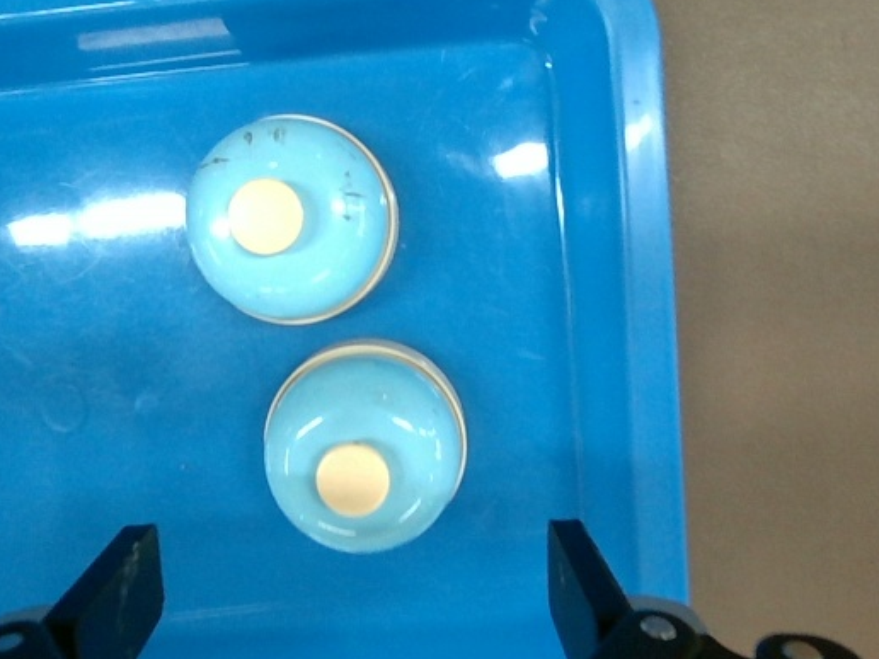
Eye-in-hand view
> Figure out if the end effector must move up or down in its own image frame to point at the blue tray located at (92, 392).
up
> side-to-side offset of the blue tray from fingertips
0.092 m to the left
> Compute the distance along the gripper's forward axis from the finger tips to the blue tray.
0.063 m
